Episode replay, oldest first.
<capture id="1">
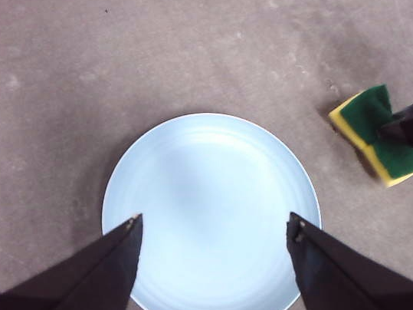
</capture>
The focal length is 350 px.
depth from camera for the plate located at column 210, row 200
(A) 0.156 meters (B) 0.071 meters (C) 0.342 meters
C
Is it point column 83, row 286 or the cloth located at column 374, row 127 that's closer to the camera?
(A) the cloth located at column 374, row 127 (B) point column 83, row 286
B
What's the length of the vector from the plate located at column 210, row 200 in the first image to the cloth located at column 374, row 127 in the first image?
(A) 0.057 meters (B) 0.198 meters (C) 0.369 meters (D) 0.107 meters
B
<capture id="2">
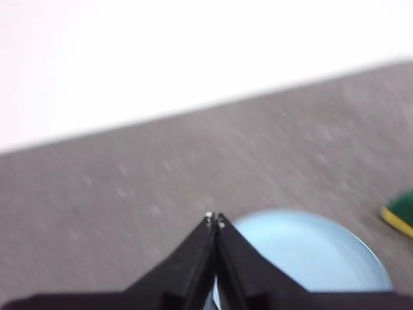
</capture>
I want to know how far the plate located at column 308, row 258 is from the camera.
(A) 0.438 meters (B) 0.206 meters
A
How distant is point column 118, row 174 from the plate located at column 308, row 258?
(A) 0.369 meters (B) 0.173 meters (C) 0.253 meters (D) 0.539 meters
A
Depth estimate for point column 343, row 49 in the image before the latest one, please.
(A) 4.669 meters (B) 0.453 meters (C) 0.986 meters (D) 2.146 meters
B
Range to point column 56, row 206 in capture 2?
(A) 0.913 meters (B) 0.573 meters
B
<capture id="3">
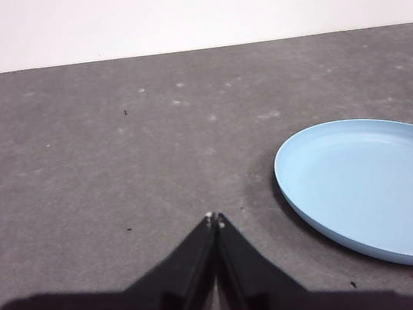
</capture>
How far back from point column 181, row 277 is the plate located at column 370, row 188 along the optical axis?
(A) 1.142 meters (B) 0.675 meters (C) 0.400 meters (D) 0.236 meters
D
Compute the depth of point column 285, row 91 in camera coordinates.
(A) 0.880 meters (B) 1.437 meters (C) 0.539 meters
C
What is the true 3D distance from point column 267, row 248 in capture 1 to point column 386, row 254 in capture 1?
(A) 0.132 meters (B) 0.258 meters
A
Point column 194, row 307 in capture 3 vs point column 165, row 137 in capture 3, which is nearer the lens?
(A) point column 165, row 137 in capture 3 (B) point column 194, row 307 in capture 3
B
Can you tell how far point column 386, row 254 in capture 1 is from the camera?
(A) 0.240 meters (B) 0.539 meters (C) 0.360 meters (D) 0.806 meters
C
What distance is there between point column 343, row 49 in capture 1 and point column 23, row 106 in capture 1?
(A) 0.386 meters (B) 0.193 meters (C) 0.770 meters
A
